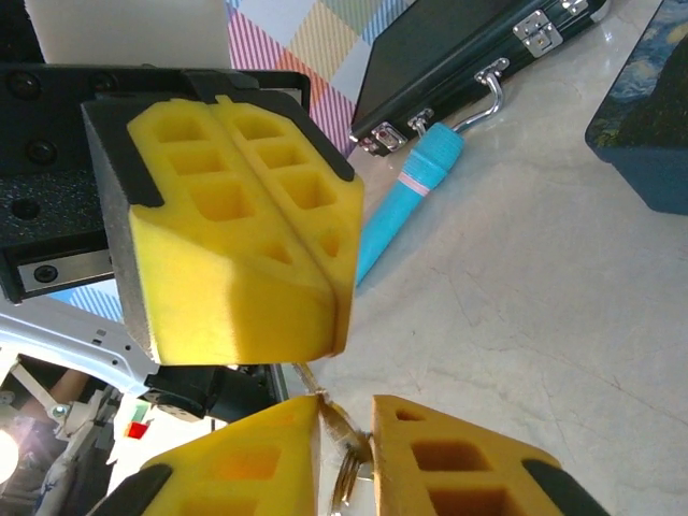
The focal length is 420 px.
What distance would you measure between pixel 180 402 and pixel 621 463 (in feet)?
1.303

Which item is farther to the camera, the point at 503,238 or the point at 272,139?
the point at 503,238

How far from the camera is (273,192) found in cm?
8.4

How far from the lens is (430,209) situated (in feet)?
1.460

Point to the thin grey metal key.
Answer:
(342,440)

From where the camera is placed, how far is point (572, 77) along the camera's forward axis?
36.5 cm

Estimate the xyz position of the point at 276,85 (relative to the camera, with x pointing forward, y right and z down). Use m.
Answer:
(0.143, -0.021, -0.059)

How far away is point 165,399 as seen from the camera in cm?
44.4

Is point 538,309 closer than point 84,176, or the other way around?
point 84,176

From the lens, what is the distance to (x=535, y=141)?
1.201 ft

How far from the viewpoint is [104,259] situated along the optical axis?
12.9 cm

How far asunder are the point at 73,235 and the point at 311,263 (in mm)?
83

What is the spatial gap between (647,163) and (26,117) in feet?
0.833

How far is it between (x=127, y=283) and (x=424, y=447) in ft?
0.219

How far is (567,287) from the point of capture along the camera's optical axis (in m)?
0.282

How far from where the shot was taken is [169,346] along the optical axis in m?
0.080

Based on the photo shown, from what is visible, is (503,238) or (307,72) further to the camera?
(307,72)

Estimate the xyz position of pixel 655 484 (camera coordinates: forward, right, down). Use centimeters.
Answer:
(20.0, 15.1, 10.7)
